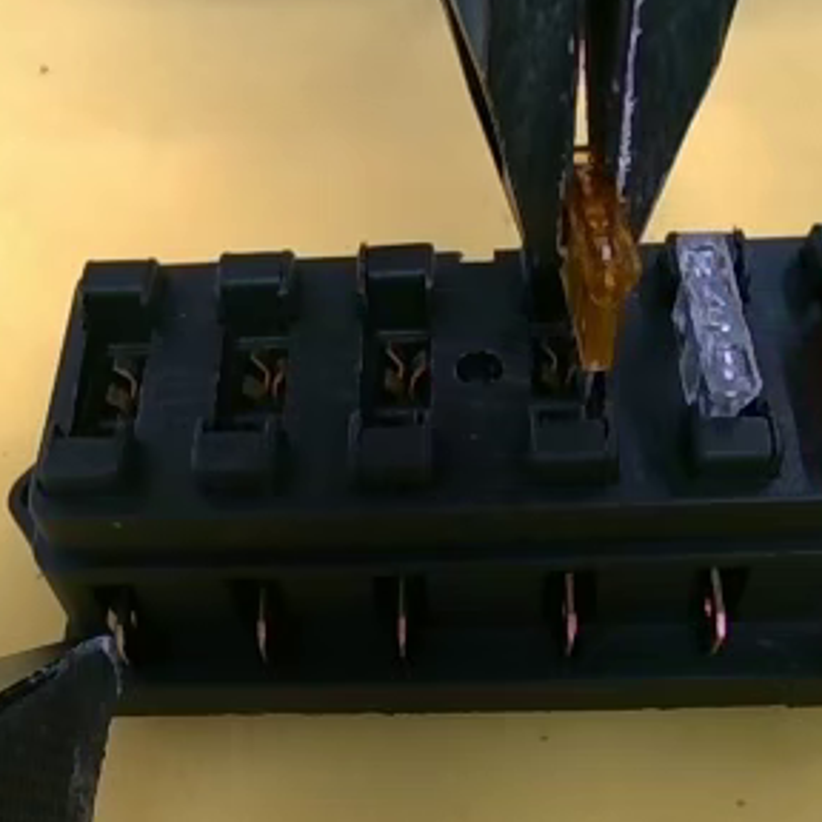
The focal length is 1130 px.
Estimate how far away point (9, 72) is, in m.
0.19
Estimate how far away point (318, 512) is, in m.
0.11
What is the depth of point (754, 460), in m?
0.10
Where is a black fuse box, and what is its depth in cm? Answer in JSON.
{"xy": [329, 486], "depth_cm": 11.0}
